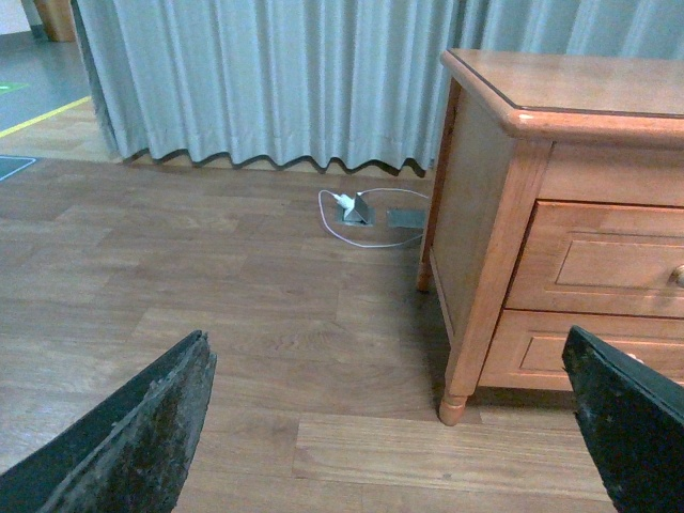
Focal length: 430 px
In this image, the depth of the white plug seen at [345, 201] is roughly 51.4 in.
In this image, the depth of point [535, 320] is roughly 21.4 in.
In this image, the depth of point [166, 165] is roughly 61.5 in.
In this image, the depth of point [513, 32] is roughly 50.2 in.
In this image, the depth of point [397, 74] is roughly 54.5 in.
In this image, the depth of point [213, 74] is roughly 54.7 in.
